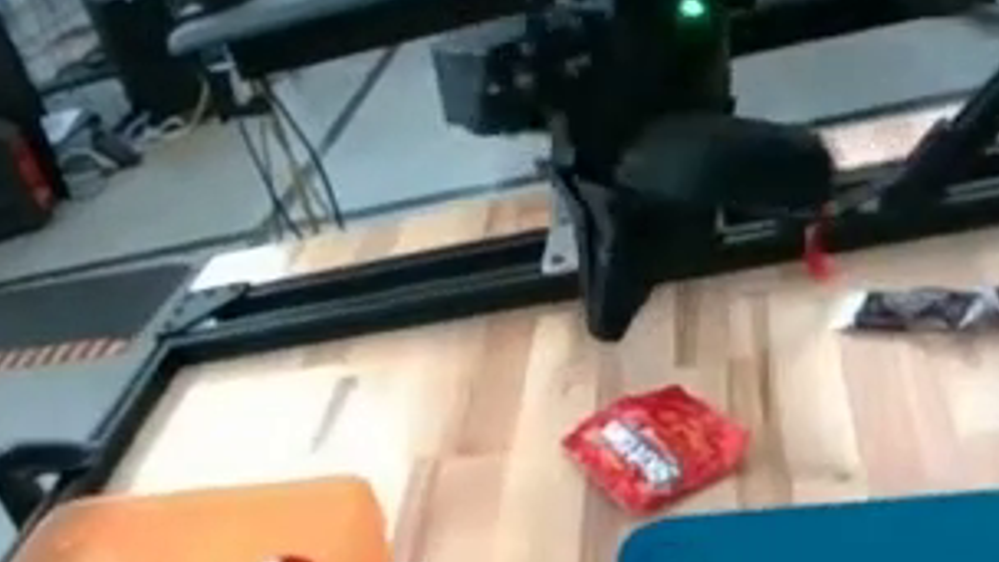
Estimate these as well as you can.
Determine whether the shiny red candy packet at [655, 445] is narrower than 17 cm. -> yes
How far away does the shiny red candy packet at [655, 445] sit from the point where this was shot in cm? -> about 53.3 cm
